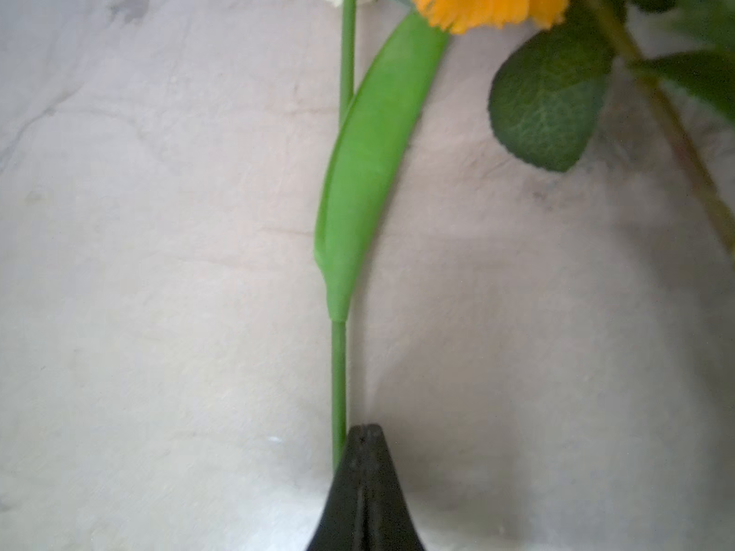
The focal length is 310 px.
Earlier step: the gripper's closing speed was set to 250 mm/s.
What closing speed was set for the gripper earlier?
The gripper's closing speed was set to 250 mm/s.

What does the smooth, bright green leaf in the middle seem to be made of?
Plastic, by the look of it

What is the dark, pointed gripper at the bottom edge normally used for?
It is used to grasp and pick up objects.

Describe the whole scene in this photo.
A dark gripper reaches in from the bottom toward a thin green stem with one long, smooth leaf, lying on a pale, mottled surface. Part of an orange flower shows at the top edge. Darker green leaves and a thicker brownish-green stem are at the upper right.

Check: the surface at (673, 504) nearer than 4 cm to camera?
No.

